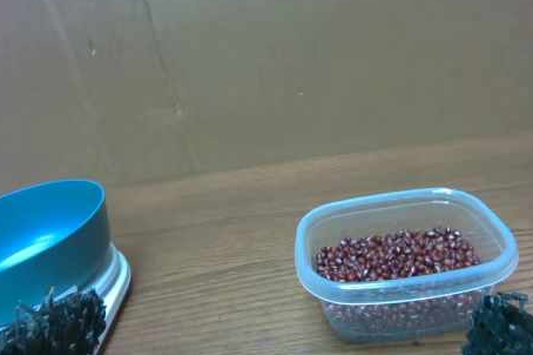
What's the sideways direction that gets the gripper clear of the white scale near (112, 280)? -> right
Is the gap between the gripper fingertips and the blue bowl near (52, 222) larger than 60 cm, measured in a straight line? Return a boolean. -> False
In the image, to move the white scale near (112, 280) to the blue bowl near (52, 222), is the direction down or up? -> up
